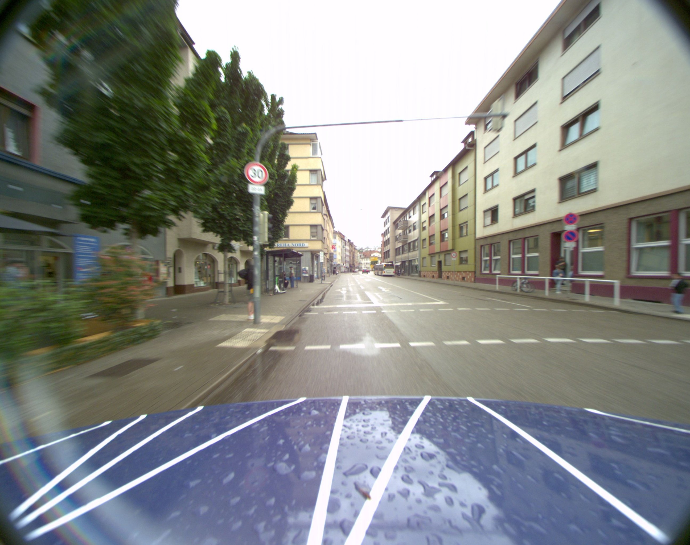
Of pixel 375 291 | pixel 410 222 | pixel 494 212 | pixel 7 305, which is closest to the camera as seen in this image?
pixel 7 305

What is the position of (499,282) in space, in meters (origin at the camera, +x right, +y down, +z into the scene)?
(12.80, 0.62, 20.21)

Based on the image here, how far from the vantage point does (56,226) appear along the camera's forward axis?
738 centimetres

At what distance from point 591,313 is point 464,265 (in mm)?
17955

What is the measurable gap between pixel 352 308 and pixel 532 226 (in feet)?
48.4

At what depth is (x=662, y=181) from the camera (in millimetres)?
9794

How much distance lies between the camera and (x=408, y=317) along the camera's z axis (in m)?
8.20

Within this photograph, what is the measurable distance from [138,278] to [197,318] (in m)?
3.38

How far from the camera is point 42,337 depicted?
340cm

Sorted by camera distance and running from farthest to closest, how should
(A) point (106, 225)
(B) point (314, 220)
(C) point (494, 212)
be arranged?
1. (B) point (314, 220)
2. (C) point (494, 212)
3. (A) point (106, 225)

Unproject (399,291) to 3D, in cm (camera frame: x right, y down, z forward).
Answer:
(366, 113, 1680)

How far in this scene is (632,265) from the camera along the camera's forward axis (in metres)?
10.9

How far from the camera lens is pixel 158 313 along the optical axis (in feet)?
27.9

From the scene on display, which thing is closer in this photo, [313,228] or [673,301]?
[673,301]

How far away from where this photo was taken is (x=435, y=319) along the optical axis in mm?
7717

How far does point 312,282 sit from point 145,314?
2292 centimetres

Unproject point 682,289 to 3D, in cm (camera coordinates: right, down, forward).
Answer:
(1108, 46, 798)

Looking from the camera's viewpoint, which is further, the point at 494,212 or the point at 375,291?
the point at 494,212

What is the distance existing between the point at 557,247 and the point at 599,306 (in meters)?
6.17

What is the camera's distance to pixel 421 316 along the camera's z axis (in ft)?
27.3

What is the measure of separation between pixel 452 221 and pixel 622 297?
18.9 meters

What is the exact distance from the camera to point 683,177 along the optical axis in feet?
30.1

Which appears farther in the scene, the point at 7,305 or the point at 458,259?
the point at 458,259
